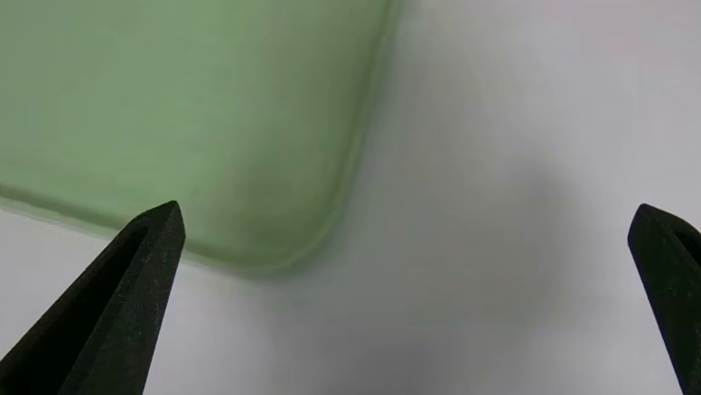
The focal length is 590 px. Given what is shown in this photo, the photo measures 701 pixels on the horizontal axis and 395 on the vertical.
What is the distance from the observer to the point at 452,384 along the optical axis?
0.198 meters

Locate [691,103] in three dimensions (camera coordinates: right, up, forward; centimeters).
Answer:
(11.5, 3.1, 20.0)

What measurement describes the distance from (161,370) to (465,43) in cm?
16.9

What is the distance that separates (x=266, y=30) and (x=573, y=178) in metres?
0.129

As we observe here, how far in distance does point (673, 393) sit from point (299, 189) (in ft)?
0.477

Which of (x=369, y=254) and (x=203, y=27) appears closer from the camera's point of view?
(x=369, y=254)

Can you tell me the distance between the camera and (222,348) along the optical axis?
0.717 feet

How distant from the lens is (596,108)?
0.675 ft

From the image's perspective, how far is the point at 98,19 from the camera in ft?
0.837

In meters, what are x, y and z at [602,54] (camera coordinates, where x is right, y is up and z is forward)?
(0.088, 0.050, 0.209)

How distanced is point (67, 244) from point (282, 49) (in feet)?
0.390

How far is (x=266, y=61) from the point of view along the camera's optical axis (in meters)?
0.234

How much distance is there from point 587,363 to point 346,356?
0.083 metres

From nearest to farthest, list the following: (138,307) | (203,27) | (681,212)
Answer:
(138,307) < (681,212) < (203,27)

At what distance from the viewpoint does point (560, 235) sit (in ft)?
0.657

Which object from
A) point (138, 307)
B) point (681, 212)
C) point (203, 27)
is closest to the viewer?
point (138, 307)

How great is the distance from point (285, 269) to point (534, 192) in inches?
3.70

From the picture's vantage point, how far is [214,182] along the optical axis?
23.0 centimetres

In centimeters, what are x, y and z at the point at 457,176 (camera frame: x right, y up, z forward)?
(3.8, 0.7, 21.2)

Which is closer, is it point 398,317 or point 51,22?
point 398,317

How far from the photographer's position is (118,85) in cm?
24.7

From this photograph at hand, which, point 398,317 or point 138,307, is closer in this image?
point 138,307

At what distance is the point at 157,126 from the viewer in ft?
0.786
